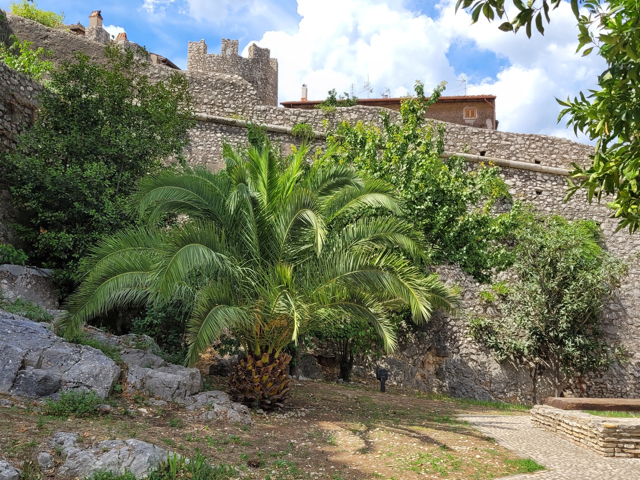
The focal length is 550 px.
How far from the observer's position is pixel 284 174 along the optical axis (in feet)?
24.6

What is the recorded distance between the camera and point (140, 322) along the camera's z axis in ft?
29.8

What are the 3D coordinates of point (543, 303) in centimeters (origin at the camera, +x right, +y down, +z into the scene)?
(545, 154, 1357)

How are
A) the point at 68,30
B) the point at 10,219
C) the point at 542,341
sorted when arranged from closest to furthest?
1. the point at 10,219
2. the point at 542,341
3. the point at 68,30

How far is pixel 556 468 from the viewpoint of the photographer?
19.0ft

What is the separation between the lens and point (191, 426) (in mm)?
5880

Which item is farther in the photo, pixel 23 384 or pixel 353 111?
pixel 353 111

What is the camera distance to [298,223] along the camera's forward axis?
7.20 metres

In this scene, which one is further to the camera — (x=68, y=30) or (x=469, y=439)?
(x=68, y=30)

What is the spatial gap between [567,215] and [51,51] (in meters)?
16.5

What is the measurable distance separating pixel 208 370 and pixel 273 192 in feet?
13.5

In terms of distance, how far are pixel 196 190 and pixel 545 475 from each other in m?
5.15

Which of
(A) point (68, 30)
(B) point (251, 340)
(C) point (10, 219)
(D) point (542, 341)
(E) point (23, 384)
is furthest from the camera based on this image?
(A) point (68, 30)

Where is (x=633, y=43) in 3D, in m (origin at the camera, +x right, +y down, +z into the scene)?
(2.00, -1.25, 3.55)

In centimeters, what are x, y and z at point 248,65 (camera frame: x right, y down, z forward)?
(-307, -752, 2372)

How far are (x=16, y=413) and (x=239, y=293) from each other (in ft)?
9.33

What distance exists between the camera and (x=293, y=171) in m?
7.35

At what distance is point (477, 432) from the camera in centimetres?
717

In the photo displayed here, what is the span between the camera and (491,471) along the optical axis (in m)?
5.45

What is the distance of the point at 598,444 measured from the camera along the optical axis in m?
6.66

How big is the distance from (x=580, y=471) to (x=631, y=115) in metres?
3.89

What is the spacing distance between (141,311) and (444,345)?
7872 mm
